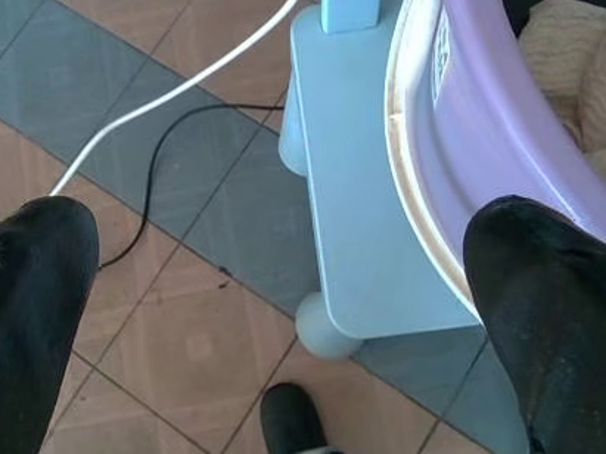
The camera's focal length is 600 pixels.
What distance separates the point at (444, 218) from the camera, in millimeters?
around 271 mm

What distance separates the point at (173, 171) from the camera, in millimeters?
around 819 mm

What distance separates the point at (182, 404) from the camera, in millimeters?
around 764 mm

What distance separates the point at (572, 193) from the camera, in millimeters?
around 161 mm

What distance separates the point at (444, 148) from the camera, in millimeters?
around 251 mm

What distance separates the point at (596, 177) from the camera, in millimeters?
around 162 mm

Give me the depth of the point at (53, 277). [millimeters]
around 80 mm

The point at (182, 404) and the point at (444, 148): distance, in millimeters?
around 614 mm

